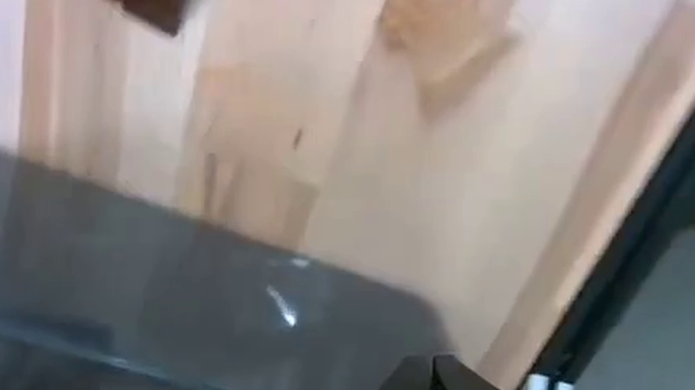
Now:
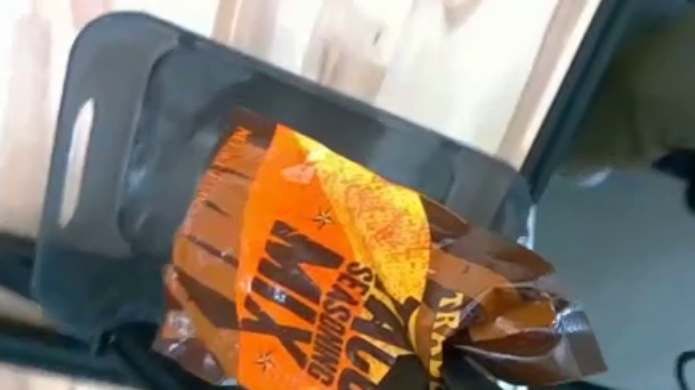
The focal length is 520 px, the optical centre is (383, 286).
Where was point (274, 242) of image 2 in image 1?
out of view
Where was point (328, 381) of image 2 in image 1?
out of view
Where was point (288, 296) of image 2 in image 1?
out of view
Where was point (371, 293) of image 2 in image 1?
out of view
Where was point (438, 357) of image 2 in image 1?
moved
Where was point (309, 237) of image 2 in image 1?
out of view
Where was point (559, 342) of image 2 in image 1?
moved
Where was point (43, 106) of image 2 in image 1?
out of view
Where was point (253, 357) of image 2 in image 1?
out of view
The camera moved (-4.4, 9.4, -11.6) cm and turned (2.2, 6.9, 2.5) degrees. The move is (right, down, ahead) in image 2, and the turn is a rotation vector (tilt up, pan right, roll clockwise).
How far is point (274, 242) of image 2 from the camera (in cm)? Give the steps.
In image 1: out of view, so can't triangulate
Depth by eye ~ 13.0 cm
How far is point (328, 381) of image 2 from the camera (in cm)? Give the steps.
In image 1: out of view, so can't triangulate
Depth by eye ~ 12.3 cm
